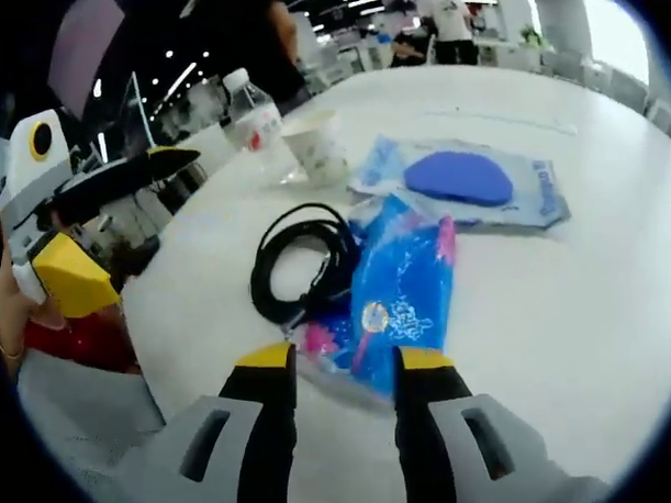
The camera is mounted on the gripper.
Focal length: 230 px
The point at column 271, row 378 has a depth from the camera of 3 in.
When the point at column 243, row 78 and the point at column 399, row 314 are compared by distance to the camera, the closer is the point at column 399, row 314.
The distance between the camera and the point at column 187, row 75 comes out to 127 in.
The depth of the point at column 336, row 171 is 10 in.
Along the camera's viewing axis, the point at column 325, row 353 is 5 in out.
The point at column 187, row 75 lies at a distance from the point at column 415, row 402 of about 238 in.
